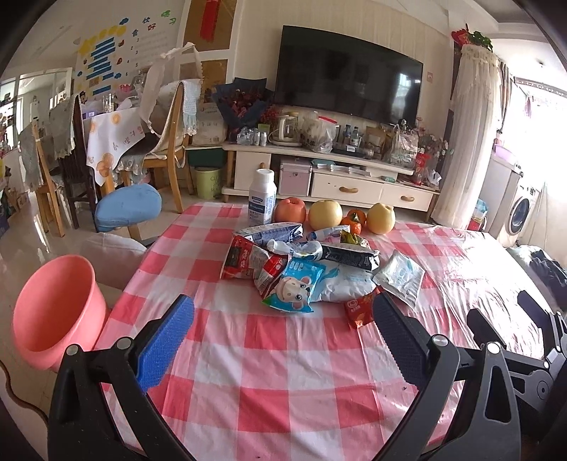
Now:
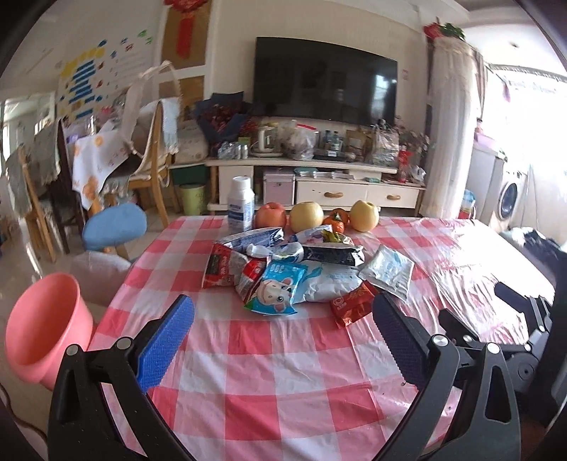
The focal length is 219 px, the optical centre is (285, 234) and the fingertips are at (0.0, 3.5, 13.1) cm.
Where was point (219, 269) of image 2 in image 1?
[239, 262]
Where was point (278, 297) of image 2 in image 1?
[297, 296]
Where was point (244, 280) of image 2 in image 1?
[264, 275]
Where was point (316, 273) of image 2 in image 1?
[333, 274]
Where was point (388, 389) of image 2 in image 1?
[390, 392]
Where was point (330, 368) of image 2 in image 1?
[340, 368]
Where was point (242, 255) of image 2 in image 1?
[264, 250]
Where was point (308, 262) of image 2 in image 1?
[325, 261]
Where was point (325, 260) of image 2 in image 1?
[342, 262]
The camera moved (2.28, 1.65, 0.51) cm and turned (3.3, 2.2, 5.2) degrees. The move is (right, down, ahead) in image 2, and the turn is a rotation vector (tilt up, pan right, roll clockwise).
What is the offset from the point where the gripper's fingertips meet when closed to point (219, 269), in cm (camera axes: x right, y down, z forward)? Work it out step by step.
Same point in image 1: (239, 262)
Lens distortion: too large to triangulate
Depth by eye ≈ 33.6 cm
Right of the camera ≈ -10.4 cm
Down from the camera ≈ 5.6 cm
Offset = (right, down, depth) - fingertips = (-10.4, 5.6, 33.6) - (0.0, 3.5, 13.1) = (-10.4, 2.1, 20.5) cm
Between the fingers? no
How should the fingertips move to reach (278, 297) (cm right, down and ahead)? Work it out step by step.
Same point in image 1: (297, 296)
Lens distortion: small
Corrected for the turn = (297, 296) rotated by (-3.3, -2.2, -5.2) degrees = (295, 309)
Shift in x = 295 - 278 = 17 px
Pixels from centre = 295 - 285 = 10 px
Depth = (focal length * move right - pixels from centre * move ahead) / shift = (219 * 2.28 - 10 * 0.51) / 17 = (499.32 - 5.1) / 17 = 494.22 / 17 = 29.1 cm
Right of the camera ≈ -0.9 cm
Down from the camera ≈ 8.7 cm
Offset = (right, down, depth) - fingertips = (-0.9, 8.7, 29.1) - (0.0, 3.5, 13.1) = (-0.9, 5.2, 16.0) cm
Between the fingers? no
